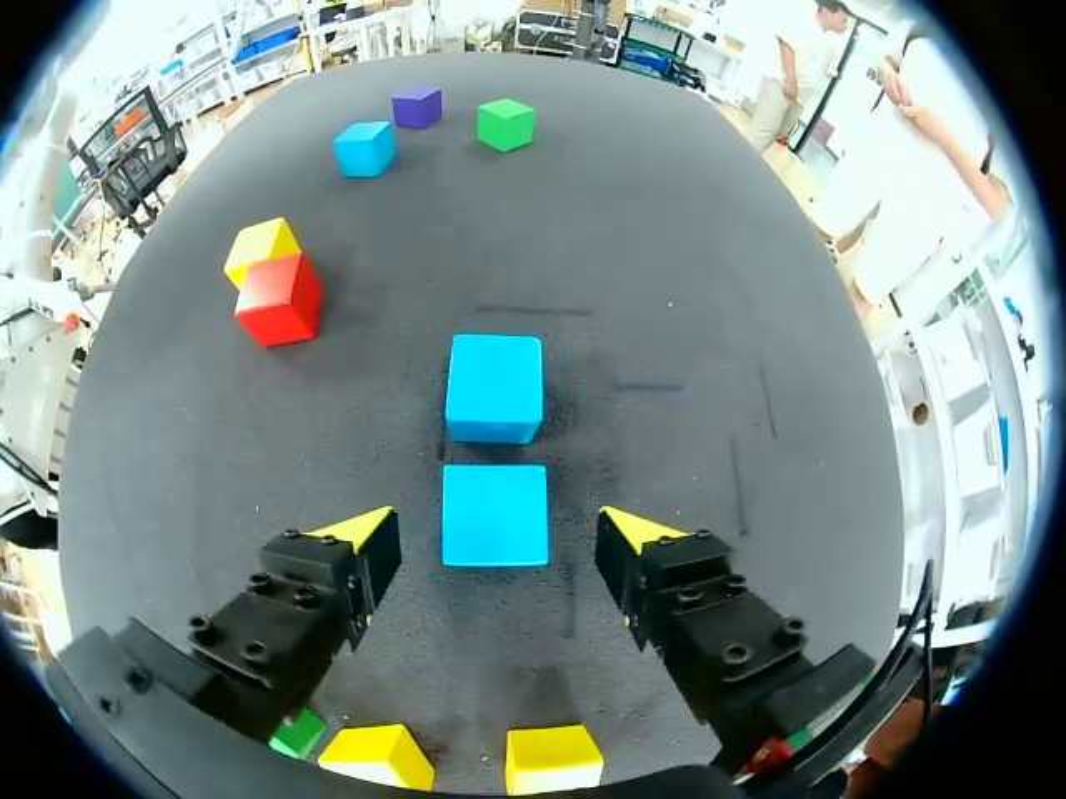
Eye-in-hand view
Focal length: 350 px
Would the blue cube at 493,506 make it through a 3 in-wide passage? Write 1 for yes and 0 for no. 1
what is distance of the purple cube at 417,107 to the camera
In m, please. Around 0.204 m.
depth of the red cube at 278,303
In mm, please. Around 118 mm.
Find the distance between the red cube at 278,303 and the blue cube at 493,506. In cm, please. Around 11.4 cm.
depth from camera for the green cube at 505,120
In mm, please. Around 188 mm.
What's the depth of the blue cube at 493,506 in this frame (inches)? Around 3.7 in.
